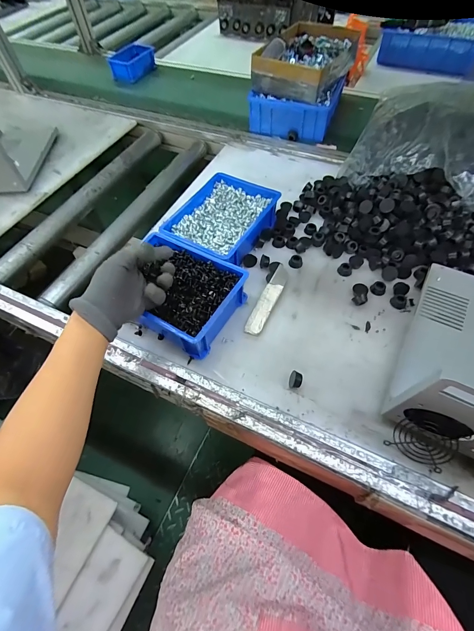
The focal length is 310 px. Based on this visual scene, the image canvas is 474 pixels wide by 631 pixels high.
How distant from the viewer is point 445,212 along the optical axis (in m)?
0.551

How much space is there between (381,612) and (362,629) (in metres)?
0.072

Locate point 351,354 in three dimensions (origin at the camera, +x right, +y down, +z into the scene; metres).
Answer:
(0.171, 0.058, 0.466)

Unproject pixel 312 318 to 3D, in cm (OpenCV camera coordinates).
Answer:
(12.2, 0.6, 50.4)

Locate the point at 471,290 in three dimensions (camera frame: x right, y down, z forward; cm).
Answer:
(35.3, -3.7, 47.0)

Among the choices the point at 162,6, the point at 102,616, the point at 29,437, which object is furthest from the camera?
the point at 162,6

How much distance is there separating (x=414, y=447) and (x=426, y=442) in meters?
0.015

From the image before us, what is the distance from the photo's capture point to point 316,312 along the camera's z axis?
0.510m

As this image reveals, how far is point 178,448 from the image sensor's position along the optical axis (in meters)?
1.105

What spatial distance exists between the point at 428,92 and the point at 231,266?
609 millimetres

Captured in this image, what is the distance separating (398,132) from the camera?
606 millimetres

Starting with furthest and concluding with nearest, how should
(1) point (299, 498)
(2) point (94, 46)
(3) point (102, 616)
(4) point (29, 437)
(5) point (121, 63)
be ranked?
(2) point (94, 46) > (5) point (121, 63) > (3) point (102, 616) > (1) point (299, 498) > (4) point (29, 437)

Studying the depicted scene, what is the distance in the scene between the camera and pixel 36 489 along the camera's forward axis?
0.969ft

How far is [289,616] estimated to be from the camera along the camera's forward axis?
35.9cm

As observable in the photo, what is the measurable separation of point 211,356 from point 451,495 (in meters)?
0.343

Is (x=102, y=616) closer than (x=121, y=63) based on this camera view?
Yes

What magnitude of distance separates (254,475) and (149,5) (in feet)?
6.695

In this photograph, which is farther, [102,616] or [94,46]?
[94,46]

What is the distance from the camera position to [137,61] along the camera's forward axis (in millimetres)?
980

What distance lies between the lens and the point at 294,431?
41.0 centimetres

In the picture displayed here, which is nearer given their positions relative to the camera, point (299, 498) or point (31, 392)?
point (31, 392)

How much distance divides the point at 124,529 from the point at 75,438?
2.065 ft

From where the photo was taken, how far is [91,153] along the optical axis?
80.7 centimetres
